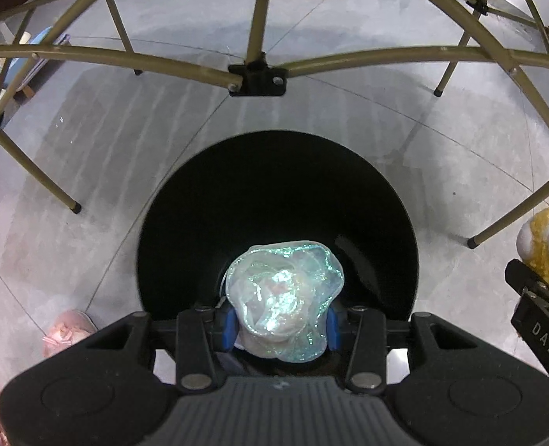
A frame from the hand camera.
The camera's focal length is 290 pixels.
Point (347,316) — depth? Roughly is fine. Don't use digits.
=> one hundred four millimetres
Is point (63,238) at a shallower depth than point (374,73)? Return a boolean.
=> true
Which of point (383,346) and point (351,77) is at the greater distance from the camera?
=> point (351,77)
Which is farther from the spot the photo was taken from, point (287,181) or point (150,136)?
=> point (150,136)
